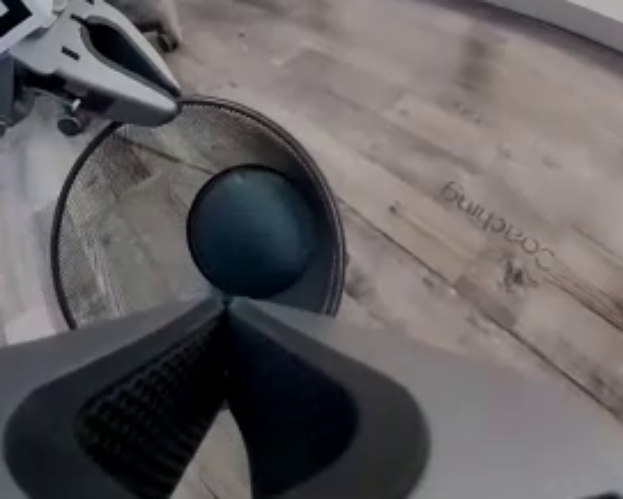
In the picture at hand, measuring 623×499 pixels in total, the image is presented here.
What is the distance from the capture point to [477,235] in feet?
1.741

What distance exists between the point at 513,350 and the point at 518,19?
0.859 m

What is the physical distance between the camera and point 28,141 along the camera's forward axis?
2.246 ft

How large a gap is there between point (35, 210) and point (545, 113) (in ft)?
3.495

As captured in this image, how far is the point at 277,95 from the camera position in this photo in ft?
2.294

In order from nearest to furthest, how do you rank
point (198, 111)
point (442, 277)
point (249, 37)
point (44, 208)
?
point (198, 111), point (442, 277), point (44, 208), point (249, 37)

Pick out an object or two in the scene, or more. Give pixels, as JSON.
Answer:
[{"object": "basket", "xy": [118, 226]}]

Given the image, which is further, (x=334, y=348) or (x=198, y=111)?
(x=198, y=111)

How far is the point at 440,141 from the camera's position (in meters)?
0.613

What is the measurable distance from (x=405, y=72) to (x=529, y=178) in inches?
13.55

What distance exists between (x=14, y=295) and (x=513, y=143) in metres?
0.943

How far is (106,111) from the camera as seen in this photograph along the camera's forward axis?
18.5cm

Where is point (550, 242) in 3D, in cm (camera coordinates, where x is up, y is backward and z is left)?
(-0.9, -51.5, -36.4)

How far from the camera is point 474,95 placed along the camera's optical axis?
2.166 ft

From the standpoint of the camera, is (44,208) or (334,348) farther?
(44,208)

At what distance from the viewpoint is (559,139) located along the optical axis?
59.5cm

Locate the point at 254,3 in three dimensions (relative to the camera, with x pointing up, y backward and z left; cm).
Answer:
(78.0, -91.9, 16.1)

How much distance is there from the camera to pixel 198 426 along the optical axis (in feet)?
0.354
